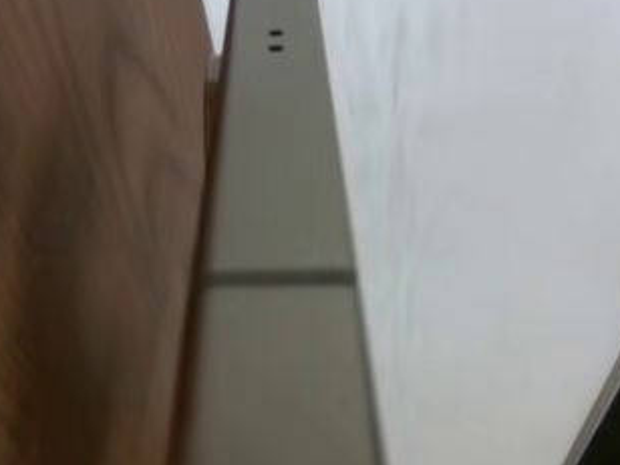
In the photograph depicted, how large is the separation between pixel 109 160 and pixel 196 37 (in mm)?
121

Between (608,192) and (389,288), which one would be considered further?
(389,288)

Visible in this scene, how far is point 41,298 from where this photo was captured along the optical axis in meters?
0.361

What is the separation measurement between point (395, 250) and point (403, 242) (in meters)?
0.014

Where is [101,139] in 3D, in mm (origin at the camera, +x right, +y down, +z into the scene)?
(-122, -54, 383)

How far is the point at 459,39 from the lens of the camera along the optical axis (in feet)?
1.370

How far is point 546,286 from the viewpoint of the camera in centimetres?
57.7

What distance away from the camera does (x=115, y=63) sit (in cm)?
38.1

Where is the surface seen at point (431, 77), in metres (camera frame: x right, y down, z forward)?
(0.082, -0.104, 0.445)

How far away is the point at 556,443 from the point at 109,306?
607mm

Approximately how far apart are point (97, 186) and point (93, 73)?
0.066m

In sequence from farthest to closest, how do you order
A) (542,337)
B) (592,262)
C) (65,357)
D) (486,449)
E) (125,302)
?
(486,449)
(542,337)
(592,262)
(125,302)
(65,357)

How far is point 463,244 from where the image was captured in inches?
22.21

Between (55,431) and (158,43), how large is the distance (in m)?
0.252

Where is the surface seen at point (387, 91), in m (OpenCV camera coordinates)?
(0.054, -0.099, 0.465)

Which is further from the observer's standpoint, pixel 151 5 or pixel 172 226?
pixel 172 226

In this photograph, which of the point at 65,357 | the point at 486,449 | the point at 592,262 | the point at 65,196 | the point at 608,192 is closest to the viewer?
the point at 65,196

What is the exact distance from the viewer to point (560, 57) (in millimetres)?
406

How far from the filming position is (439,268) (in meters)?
0.597

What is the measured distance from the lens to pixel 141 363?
1.590 feet

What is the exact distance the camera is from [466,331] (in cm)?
66.3

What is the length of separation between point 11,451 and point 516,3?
38.8 centimetres

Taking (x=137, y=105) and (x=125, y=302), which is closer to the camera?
(x=137, y=105)
